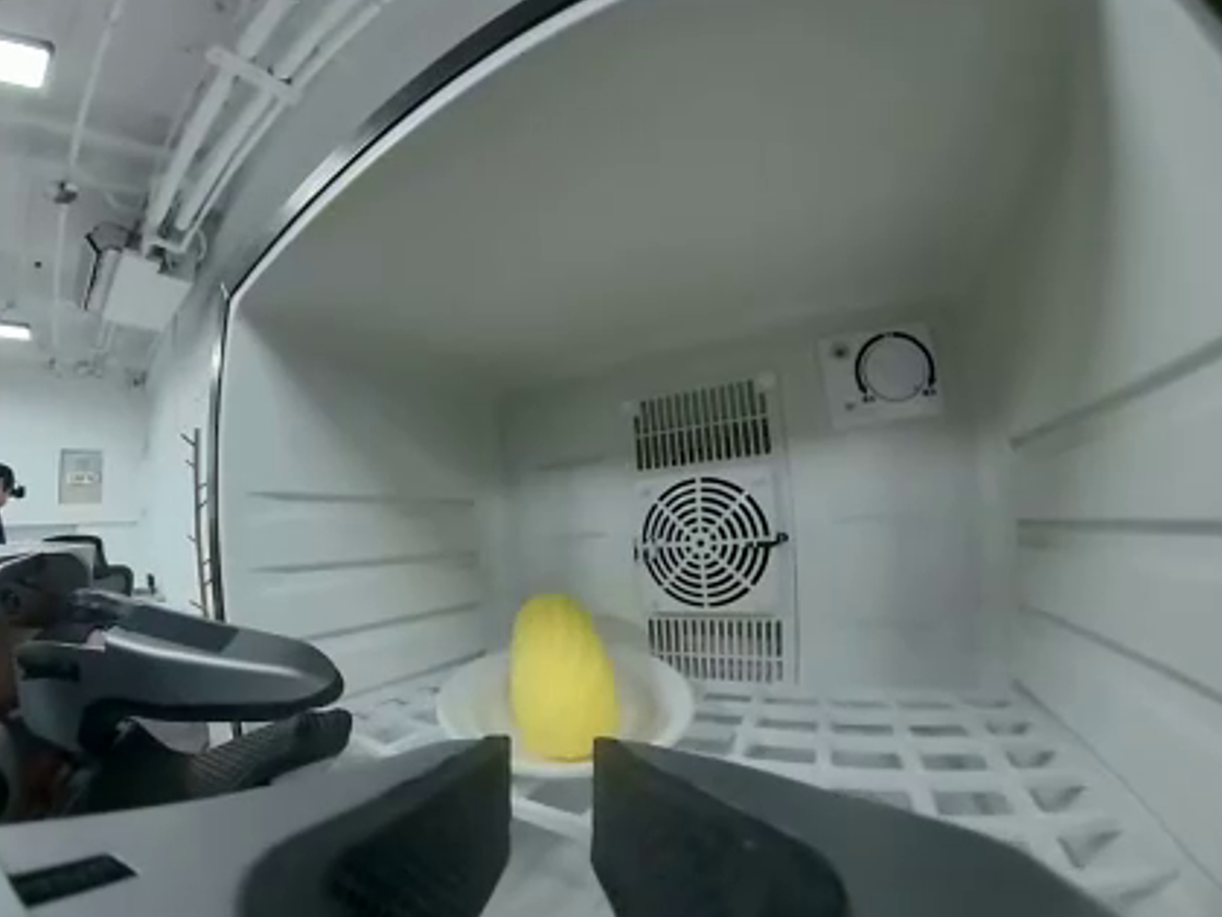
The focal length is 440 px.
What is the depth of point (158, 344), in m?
2.684
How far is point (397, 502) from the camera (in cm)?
28.3
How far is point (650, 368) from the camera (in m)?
0.286
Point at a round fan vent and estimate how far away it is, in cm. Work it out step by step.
Position in the image: (705, 537)
Opposite edges: (660, 494), (753, 587)
Apparent size = sqrt((753 - 660)^2 + (587 - 494)^2) = 132 px
Actual size: about 8.2 cm
Distance = focal length * actual size / apparent size = 440 * 8.2 / 132 = 27.3 cm
